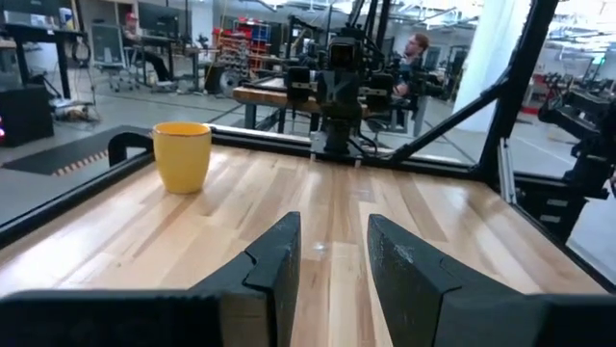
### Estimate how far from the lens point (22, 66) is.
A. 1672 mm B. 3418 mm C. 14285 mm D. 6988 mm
B.

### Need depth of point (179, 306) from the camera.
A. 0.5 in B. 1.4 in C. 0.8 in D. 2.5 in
B.

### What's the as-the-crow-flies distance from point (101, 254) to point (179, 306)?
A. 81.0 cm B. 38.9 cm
B.

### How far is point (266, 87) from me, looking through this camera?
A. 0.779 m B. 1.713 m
B.

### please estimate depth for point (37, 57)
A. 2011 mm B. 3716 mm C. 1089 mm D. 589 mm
B.

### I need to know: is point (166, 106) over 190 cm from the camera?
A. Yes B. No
A.

